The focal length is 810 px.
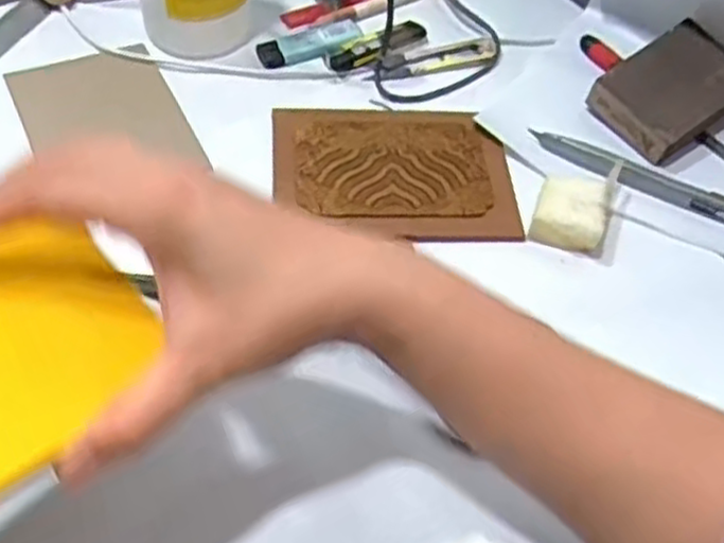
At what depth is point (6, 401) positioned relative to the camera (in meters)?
0.285

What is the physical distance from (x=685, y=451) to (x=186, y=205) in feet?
0.669

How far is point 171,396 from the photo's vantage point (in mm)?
282

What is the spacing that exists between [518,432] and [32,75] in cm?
43.4

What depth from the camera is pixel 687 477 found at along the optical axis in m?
0.298

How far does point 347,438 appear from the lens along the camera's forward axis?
415 mm

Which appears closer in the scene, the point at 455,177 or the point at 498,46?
the point at 455,177

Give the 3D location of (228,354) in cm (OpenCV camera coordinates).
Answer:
(-4.7, 2.9, 28.5)

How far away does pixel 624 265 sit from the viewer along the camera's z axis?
507mm

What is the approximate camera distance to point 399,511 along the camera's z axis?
15.35 inches

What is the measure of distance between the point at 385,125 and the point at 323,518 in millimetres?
273

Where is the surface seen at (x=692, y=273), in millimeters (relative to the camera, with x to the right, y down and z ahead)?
(208, 1, 508)

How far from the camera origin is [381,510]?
390 mm

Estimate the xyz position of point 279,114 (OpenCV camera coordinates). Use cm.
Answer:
(-5.7, -10.9, 56.0)

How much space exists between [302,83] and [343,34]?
0.055 m

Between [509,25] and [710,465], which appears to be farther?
[509,25]

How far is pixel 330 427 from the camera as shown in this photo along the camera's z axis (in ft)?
1.373

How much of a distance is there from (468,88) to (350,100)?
3.66 inches

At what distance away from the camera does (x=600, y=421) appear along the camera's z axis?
0.302 meters

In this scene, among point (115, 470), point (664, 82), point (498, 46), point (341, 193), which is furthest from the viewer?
point (498, 46)

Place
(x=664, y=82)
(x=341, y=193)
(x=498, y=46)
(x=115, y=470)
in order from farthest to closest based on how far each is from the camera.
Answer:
1. (x=498, y=46)
2. (x=664, y=82)
3. (x=341, y=193)
4. (x=115, y=470)

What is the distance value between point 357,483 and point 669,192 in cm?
30.6

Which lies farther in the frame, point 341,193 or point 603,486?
point 341,193
